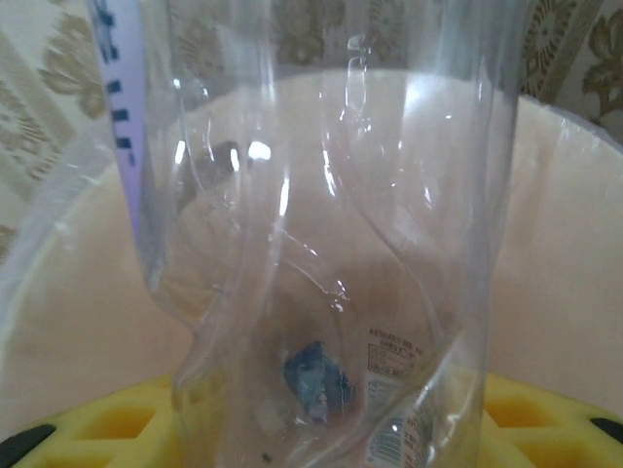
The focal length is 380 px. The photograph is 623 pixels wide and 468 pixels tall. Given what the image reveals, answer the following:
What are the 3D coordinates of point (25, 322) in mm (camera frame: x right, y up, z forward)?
(-109, -33, 142)

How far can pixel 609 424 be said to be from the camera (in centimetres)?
6.1

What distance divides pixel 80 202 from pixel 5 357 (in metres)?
0.070

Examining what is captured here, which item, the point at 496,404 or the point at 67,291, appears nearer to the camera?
the point at 496,404

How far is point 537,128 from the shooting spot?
183mm

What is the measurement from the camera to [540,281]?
0.700 ft

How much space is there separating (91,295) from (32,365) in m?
0.043

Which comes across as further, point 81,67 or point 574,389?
point 81,67

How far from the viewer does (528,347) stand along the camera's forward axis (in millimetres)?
221

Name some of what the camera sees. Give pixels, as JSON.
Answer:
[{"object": "crumpled clear bottle", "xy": [321, 224]}]

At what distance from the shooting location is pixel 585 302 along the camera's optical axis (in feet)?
0.614

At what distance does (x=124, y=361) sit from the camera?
0.198 meters

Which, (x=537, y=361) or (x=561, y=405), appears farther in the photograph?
(x=537, y=361)

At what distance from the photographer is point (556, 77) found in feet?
0.874

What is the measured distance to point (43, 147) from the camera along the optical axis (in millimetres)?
278

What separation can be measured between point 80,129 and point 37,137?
0.096 feet

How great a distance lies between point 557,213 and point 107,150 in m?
0.225

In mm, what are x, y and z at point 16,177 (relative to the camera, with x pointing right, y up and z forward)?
(-229, 43, 288)
